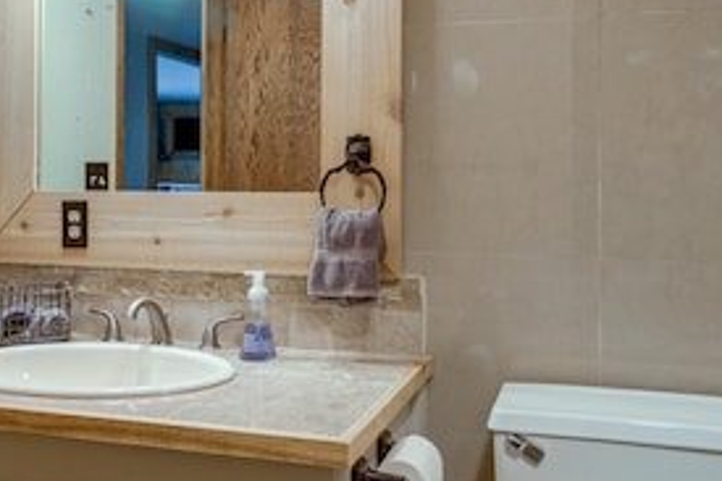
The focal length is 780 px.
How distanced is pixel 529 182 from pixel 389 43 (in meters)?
0.39

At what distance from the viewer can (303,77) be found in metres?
1.62

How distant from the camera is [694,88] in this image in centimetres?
139

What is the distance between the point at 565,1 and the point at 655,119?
0.28 metres

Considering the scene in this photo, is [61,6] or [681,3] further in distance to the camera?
[61,6]

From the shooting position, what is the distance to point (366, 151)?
1560 millimetres

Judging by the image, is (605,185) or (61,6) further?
(61,6)

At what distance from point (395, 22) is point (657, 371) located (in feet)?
2.72

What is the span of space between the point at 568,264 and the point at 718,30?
51 cm

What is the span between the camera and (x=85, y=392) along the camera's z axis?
1.29 metres

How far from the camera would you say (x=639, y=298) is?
146 cm

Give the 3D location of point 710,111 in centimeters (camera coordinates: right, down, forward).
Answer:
(64, -24, 139)

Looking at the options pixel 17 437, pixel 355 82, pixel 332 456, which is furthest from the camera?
pixel 355 82

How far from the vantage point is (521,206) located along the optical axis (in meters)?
1.51

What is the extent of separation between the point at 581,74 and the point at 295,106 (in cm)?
59

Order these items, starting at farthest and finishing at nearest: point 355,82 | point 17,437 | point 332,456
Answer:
point 355,82
point 17,437
point 332,456

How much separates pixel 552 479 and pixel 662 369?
32 cm

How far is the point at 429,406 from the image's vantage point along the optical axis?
63.0 inches

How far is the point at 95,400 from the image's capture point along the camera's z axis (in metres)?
1.28

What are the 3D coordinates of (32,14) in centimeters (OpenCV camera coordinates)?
(-78, -54, 181)

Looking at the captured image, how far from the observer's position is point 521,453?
4.36ft

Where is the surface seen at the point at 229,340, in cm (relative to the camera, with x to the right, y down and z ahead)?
(-28, 20, 171)

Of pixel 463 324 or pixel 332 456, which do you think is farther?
pixel 463 324
